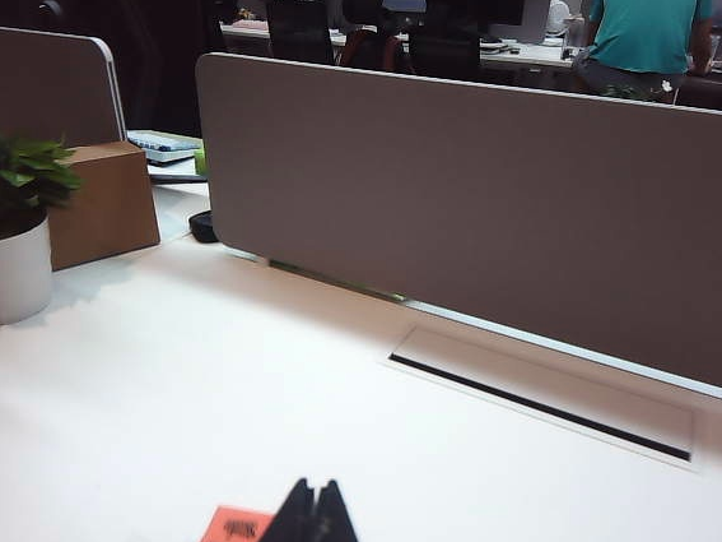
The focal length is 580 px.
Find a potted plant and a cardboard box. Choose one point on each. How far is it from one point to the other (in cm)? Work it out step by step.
Potted plant: pixel (1, 230), depth: about 82.7 cm
Cardboard box: pixel (105, 205), depth: about 97.8 cm
Offset in the image plane: about 9.4 cm
Depth offset = 97.8 - 82.7 = 15.1 cm
Distance = sqrt(offset in the image plane^2 + depth offset^2) = sqrt(9.4^2 + 15.1^2) = 17.8 cm
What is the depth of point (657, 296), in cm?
69.7
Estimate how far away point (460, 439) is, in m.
0.653
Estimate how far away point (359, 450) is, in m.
0.633
